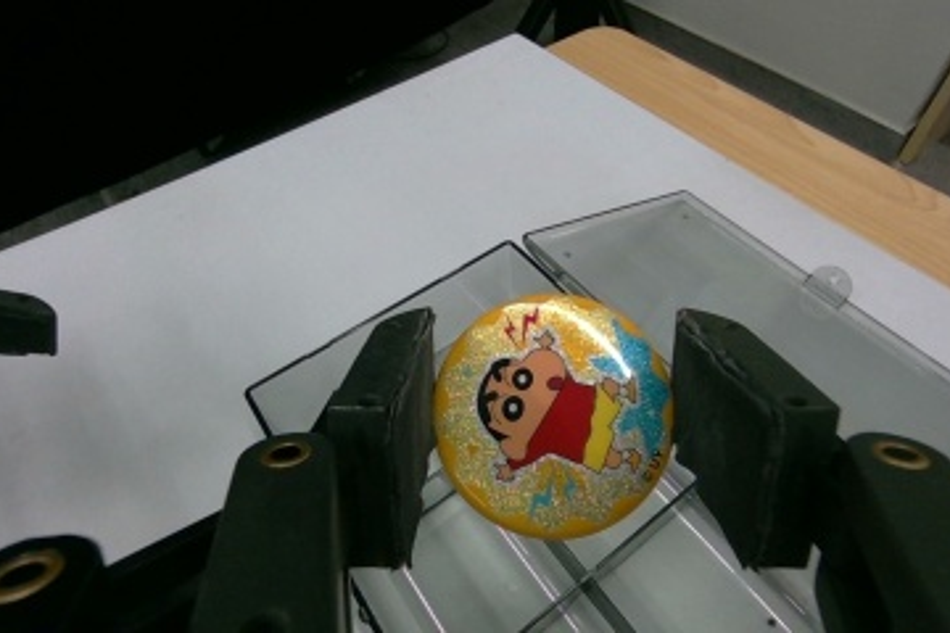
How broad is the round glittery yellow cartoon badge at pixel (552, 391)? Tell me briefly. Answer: About 1.4 in, judging by the image.
